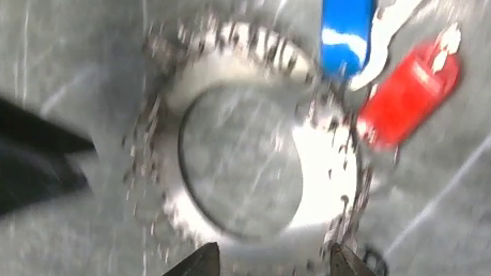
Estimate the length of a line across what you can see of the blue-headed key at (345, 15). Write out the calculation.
True size: about 2.1 cm
Opposite edges: (322, 14), (372, 17)
Apparent size = sqrt((372 - 322)^2 + (17 - 14)^2) = 50 px
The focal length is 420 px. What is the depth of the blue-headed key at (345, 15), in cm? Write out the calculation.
Distance from the camera = focal length * true size / apparent size = 420 * 2.1 / 50 = 17.6 cm
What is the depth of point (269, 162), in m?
0.218
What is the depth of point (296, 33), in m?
0.188
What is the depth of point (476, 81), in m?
0.155
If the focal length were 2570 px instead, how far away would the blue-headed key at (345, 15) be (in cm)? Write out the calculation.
Distance from the camera = focal length * true size / apparent size = 2570 * 2.1 / 50 = 107.9 cm
